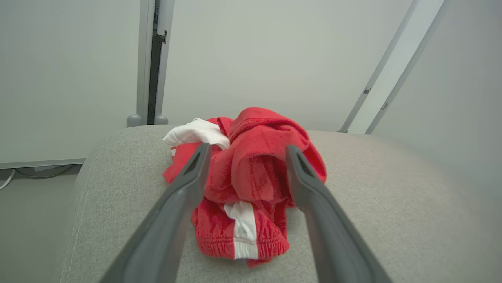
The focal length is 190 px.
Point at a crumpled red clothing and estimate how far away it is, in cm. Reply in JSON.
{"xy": [255, 173], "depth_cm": 13.4}
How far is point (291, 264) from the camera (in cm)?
19.0
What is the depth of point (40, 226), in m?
0.474
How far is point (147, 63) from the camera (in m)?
0.540
